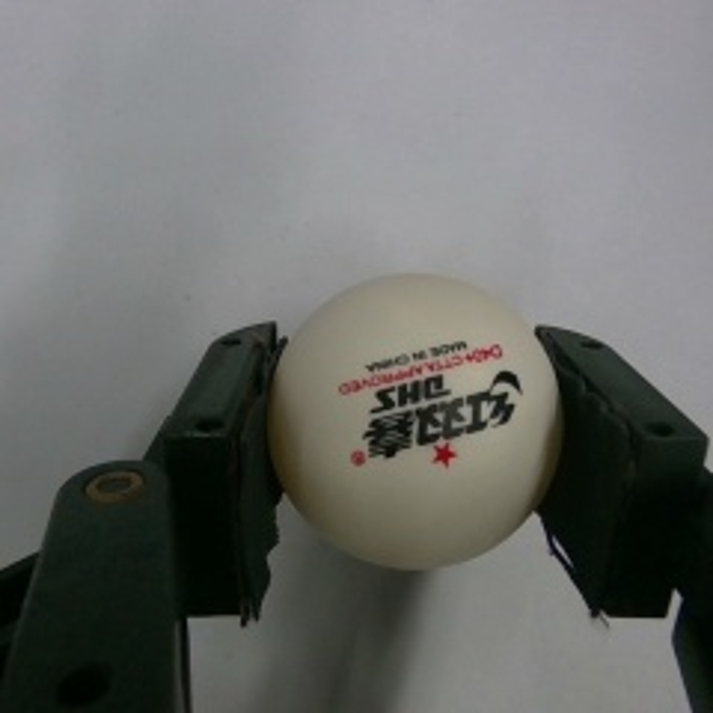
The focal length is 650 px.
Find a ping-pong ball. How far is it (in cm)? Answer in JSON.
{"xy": [417, 426], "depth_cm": 6.2}
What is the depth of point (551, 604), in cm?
12.4
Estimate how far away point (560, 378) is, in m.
0.083
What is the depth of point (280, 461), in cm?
7.5
